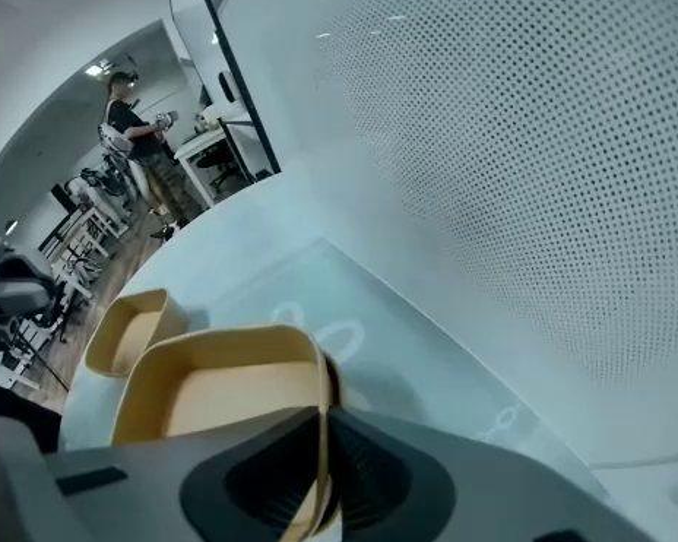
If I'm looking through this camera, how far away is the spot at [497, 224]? Looking through the camera, the spot at [497, 224] is about 0.075 m away.
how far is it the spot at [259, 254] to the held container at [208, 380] The straight-line distance between the spot at [259, 254] and the held container at [208, 380] is 0.185 m.
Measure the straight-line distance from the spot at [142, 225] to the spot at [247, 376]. Measured point to point, the spot at [142, 225] and the spot at [247, 376] are 4.447 m apart.
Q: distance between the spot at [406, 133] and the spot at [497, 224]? The 3D distance between the spot at [406, 133] and the spot at [497, 224] comes to 0.051 m.
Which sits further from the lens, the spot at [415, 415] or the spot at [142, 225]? Seen from the camera, of the spot at [142, 225] and the spot at [415, 415] the further one is the spot at [142, 225].
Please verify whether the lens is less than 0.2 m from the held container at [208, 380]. Yes.
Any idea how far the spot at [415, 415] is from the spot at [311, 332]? The real-world distance between the spot at [415, 415] and the spot at [311, 332] is approximately 0.111 m.
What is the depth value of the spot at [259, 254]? Along the camera's viewing axis, the spot at [259, 254] is 0.292 m out.
